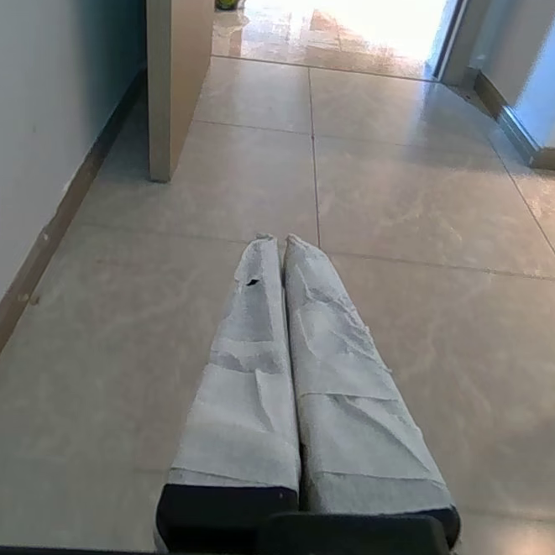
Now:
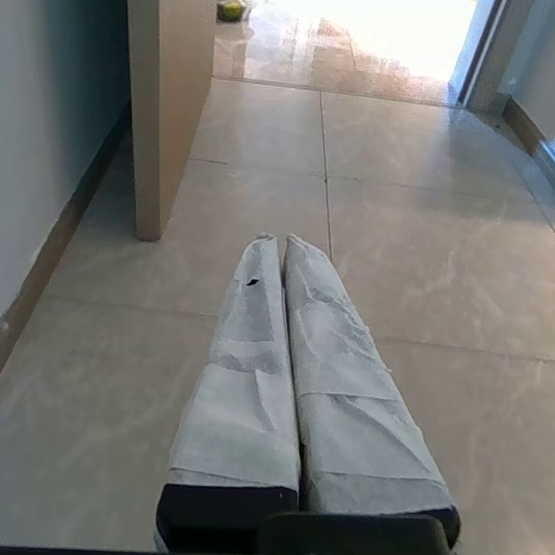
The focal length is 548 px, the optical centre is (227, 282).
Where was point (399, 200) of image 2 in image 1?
[377, 153]
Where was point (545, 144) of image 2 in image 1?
[507, 109]
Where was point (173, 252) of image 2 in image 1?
[181, 191]
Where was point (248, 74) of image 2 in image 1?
[244, 53]
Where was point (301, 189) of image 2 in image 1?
[291, 144]
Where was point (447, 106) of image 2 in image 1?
[424, 80]
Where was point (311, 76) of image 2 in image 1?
[301, 55]
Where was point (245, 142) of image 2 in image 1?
[242, 108]
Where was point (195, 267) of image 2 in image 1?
[200, 202]
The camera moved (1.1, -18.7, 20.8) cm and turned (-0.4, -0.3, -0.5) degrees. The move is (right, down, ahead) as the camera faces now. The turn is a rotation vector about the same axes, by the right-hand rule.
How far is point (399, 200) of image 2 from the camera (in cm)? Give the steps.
Same point in image 1: (377, 153)
Lens distortion: small
Without the rotation = (377, 153) rotated by (0.4, 0.3, 0.5) degrees = (381, 150)
Shift in y = 150 - 200 = -50 px
Pixels from centre = 150 - 282 = -132 px
Depth = (focal length * move down - pixels from centre * move ahead) / shift = (548 * (-18.7) - (-132) * 20.8) / (-50) = (-10247.6 - (-2745.6)) / (-50) = -7502 / (-50) = 150.0 cm
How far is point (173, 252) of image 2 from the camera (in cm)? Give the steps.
Same point in image 1: (181, 191)
Lens distortion: small
Without the rotation = (181, 191) rotated by (0.4, 0.3, 0.5) degrees = (185, 187)
Shift in y = 187 - 252 = -65 px
Pixels from centre = 187 - 282 = -95 px
Depth = (focal length * move down - pixels from centre * move ahead) / shift = (548 * (-18.7) - (-95) * 20.8) / (-65) = (-10247.6 - (-1976)) / (-65) = -8271.6 / (-65) = 127.3 cm
